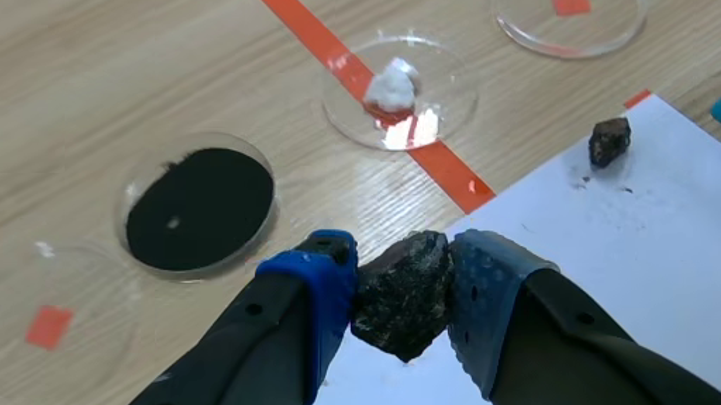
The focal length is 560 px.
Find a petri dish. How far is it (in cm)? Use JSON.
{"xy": [565, 7], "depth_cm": 34.8}
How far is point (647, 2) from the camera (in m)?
0.345
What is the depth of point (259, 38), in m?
0.359
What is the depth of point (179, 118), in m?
0.333
